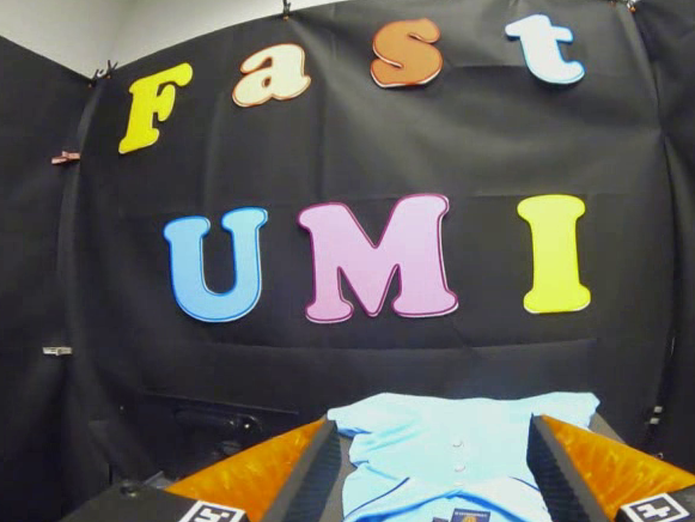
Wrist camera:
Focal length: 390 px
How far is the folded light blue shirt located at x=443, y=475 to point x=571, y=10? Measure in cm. That's roughly 132.9 centimeters.
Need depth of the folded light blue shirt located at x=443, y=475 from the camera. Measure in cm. It's 30.0 centimeters away.
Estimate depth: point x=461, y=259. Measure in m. Depth: 0.847 meters.
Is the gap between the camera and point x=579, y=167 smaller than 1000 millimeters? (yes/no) yes
